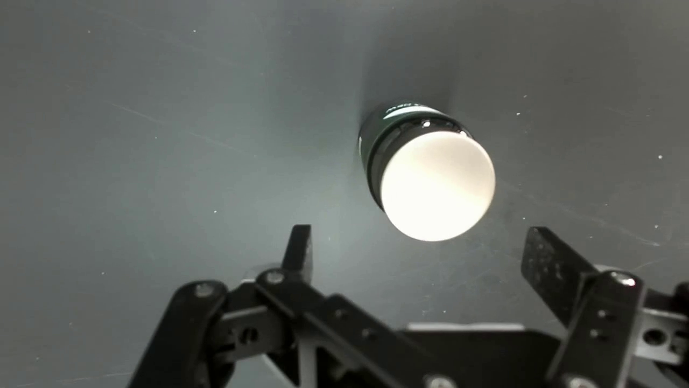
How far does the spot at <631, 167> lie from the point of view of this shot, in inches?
The depth is 12.1in.

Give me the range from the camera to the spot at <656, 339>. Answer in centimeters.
About 11.4cm from the camera.

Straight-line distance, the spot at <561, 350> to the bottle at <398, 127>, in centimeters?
About 14.9cm.

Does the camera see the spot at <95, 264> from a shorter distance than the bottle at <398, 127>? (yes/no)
No

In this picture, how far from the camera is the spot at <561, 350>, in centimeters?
Depth: 7.9cm.

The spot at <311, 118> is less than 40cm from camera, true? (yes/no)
Yes

